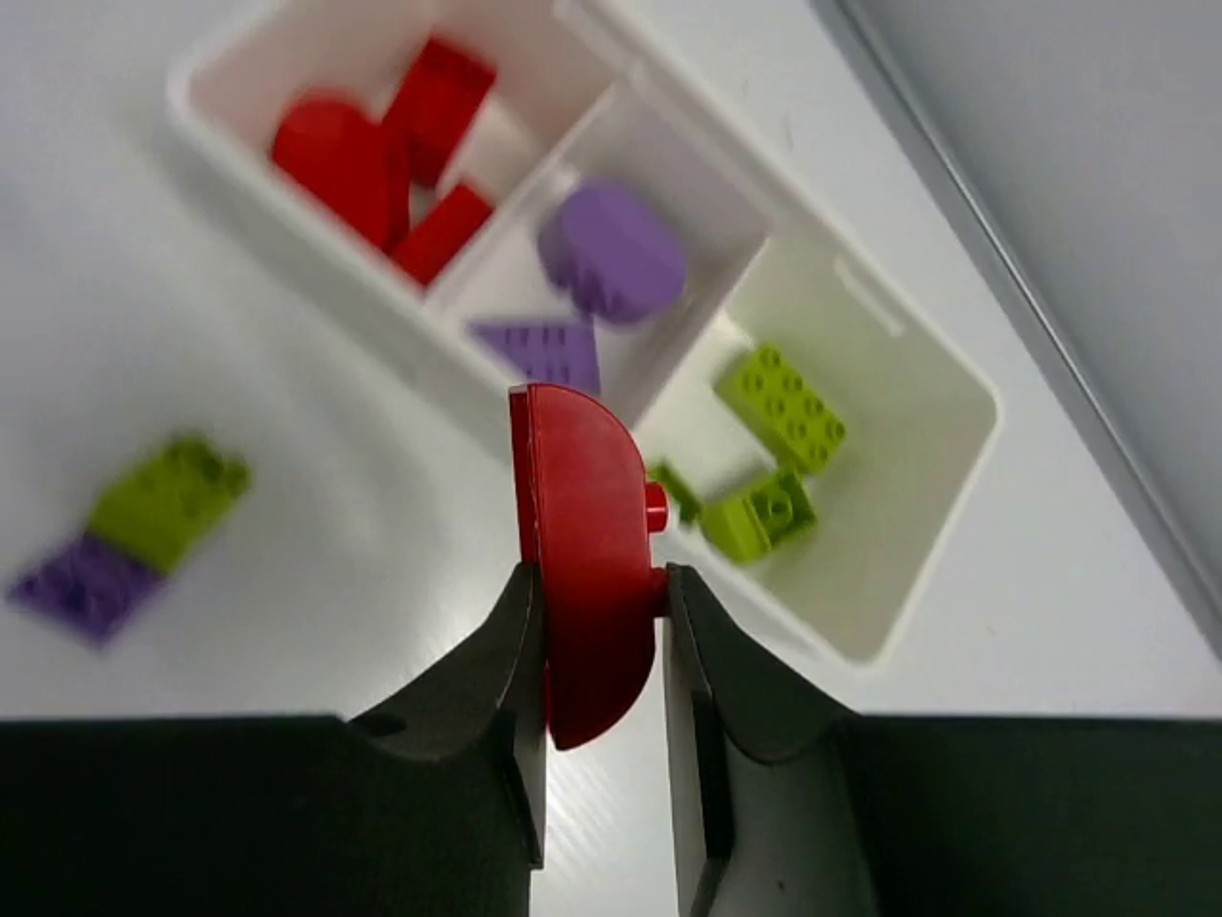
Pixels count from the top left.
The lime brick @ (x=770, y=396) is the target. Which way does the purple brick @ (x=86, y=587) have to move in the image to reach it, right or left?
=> Right
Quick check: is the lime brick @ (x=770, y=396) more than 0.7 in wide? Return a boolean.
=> True
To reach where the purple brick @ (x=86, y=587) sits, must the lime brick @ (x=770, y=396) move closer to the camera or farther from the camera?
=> Closer
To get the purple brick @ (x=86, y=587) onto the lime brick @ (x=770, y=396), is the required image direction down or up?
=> Up
